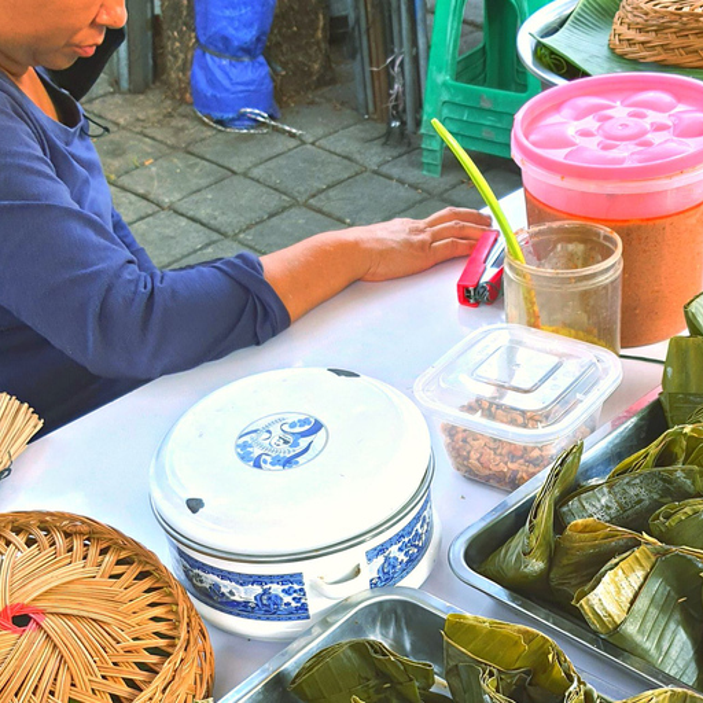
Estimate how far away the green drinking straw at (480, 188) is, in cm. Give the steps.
Endpoints: (438, 119), (526, 263)
Real size ≈ 18.1 cm
Apparent size = √((526 - 438)² + (263 - 119)²) = 169 px
Focal length ≈ 990 px
Depth = focal length × real size / apparent size = 990 × 18.1 / 169 = 106.0 cm
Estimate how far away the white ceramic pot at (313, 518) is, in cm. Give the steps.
Endpoints: (149, 502), (433, 502)
Real size ≈ 22.8 cm
Apparent size = 433 - 149 = 284 px
Depth = focal length × real size / apparent size = 990 × 22.8 / 284 = 79.5 cm
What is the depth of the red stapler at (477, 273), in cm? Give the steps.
Endpoints: (485, 232), (478, 307)
Real size ≈ 9.8 cm
Apparent size = √((485 - 478)² + (307 - 232)²) = 75 px
Depth = focal length × real size / apparent size = 990 × 9.8 / 75 = 129.4 cm
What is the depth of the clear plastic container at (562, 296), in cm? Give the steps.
Endpoints: (569, 220), (570, 338)
Real size ≈ 12.7 cm
Apparent size = √((570 - 569)² + (338 - 220)²) = 118 px
Depth = focal length × real size / apparent size = 990 × 12.7 / 118 = 106.6 cm
